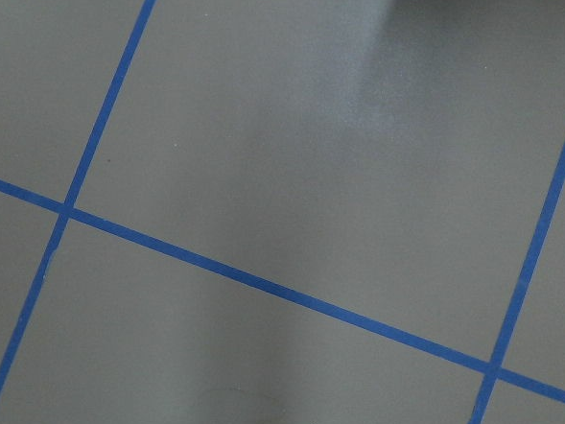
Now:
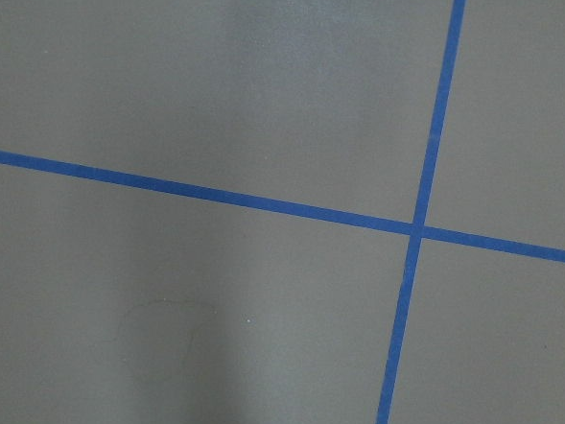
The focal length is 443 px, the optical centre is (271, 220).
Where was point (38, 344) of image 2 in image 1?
[115, 406]
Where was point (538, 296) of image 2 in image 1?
out of view
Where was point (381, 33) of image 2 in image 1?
[484, 175]
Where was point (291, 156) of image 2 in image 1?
[379, 276]
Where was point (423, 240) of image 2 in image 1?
[498, 381]
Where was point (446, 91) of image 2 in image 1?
[541, 240]
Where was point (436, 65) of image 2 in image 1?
[535, 214]
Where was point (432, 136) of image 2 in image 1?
[520, 281]
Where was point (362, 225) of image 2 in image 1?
[438, 355]
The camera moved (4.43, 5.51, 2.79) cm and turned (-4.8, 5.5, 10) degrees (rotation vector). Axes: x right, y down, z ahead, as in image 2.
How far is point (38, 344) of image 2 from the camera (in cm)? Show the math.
In image 1: (115, 406)
Lens distortion: small
With the camera's turn undone = (115, 406) rotated by (4.8, -5.5, -10) degrees = (104, 397)
Shift in x = 104 - 38 = 66 px
Pixels from centre = 104 - 271 = -167 px
Depth = (focal length · move right - pixels from centre · move ahead) / shift = (443 · 4.43 - (-167) · 2.79) / 66 = (1962.49 - (-465.93)) / 66 = 2428.42 / 66 = 36.8 cm
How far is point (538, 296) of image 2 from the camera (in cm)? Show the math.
In image 1: out of view, so can't triangulate
Estimated depth ≈ 37.6 cm
